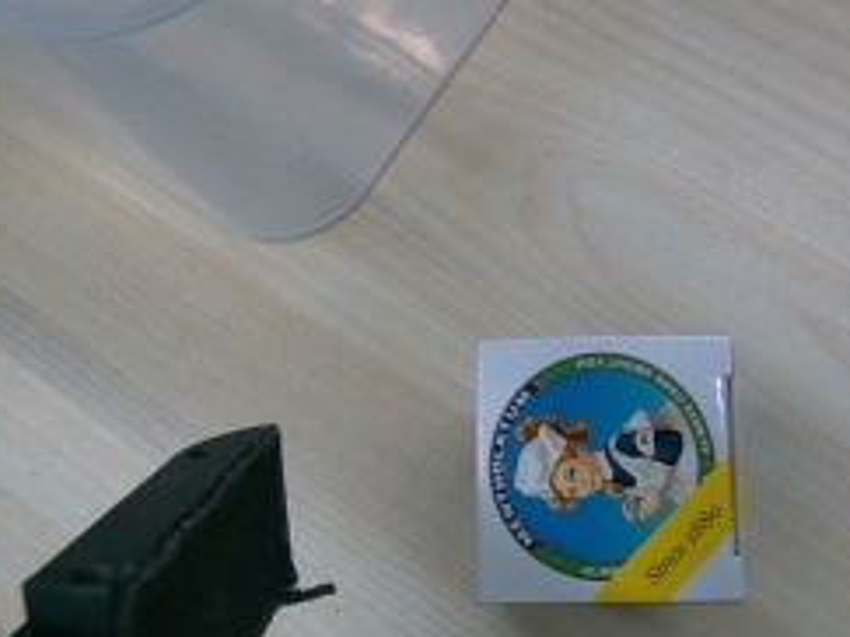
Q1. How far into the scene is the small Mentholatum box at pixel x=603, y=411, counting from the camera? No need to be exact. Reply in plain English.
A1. Looks like 5in.

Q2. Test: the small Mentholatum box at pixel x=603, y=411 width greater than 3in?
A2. No

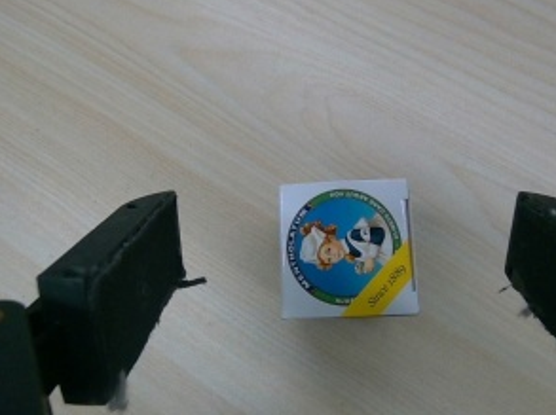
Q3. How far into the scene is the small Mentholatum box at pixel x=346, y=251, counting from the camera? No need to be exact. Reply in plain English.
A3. Looks like 5in.

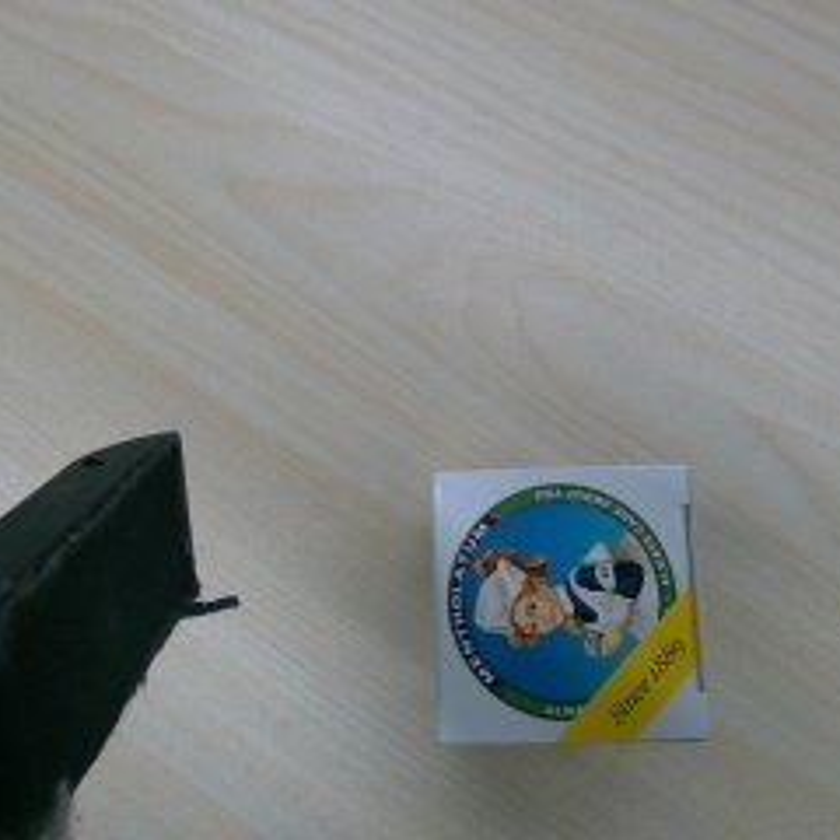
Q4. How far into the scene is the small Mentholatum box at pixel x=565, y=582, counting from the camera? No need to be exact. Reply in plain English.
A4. Looks like 5in.

